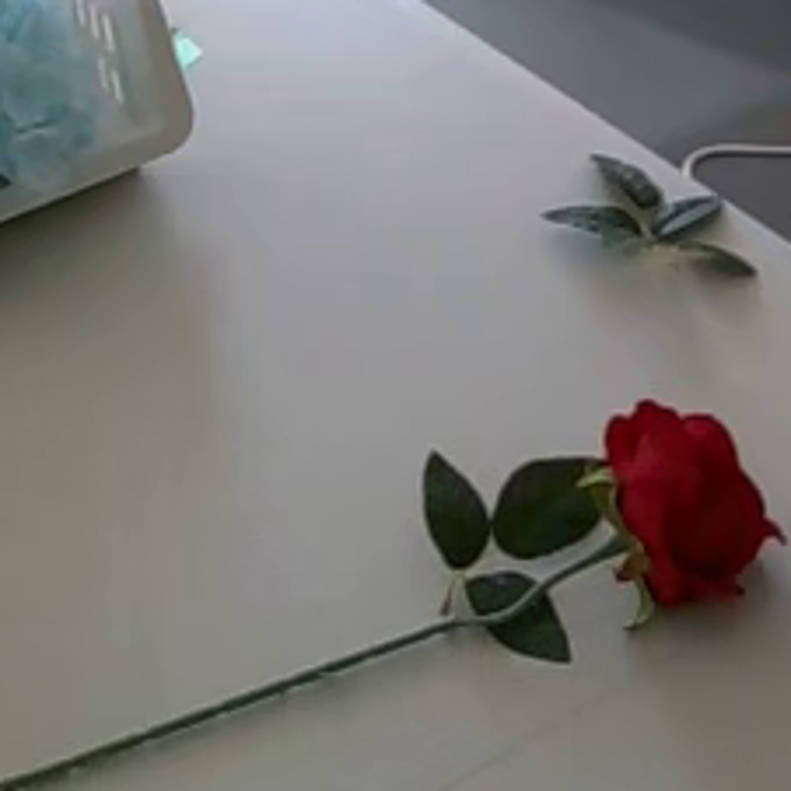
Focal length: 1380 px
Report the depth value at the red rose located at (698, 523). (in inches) 22.3 in
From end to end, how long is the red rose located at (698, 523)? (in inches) 3.5 in
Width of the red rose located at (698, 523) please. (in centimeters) 5.4 cm
